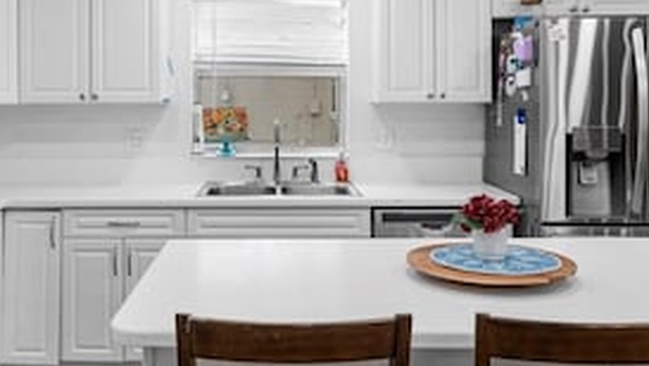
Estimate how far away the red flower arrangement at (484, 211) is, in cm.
217.0
